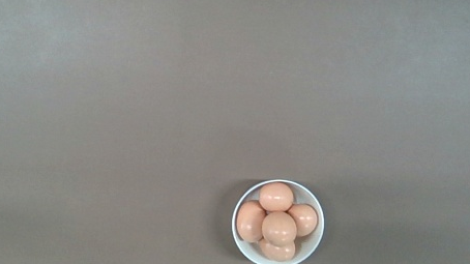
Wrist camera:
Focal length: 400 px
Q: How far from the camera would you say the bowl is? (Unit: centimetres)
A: 52.9 centimeters
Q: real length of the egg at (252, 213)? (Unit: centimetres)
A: 5.1 centimeters
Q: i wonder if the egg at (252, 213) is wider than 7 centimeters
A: no
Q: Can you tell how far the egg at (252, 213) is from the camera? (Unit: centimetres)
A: 51.6 centimeters
